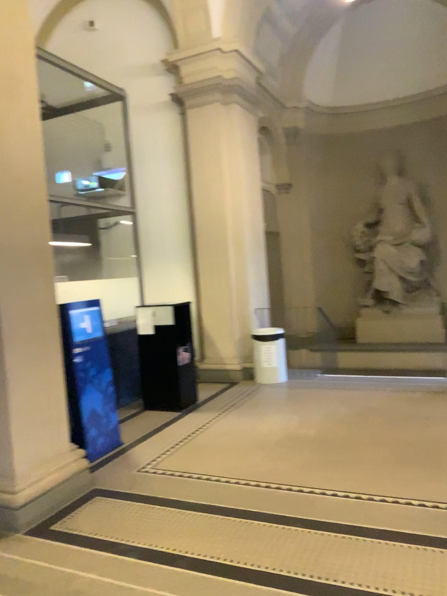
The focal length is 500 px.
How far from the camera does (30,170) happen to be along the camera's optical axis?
138 inches

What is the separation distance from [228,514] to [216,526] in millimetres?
155

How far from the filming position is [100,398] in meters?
4.49

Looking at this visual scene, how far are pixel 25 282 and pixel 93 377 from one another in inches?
50.0

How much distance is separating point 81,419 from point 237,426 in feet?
4.94

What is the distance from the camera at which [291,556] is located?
266 cm

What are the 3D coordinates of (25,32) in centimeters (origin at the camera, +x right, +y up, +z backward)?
(-139, 183, -351)

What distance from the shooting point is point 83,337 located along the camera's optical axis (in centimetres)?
434

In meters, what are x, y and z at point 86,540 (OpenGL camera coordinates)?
(-0.82, -1.49, -2.97)

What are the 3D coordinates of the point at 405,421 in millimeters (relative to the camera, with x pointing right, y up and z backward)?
(1740, -1238, -4738)

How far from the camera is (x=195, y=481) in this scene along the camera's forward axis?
3691 millimetres

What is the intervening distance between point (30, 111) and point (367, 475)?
3541mm

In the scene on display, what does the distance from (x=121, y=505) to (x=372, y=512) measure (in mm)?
1655

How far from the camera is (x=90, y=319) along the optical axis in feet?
14.5

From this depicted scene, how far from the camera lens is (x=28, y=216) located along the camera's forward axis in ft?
11.6

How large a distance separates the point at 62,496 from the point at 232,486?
122cm

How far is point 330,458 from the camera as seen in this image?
13.0ft

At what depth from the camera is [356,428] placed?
4625mm
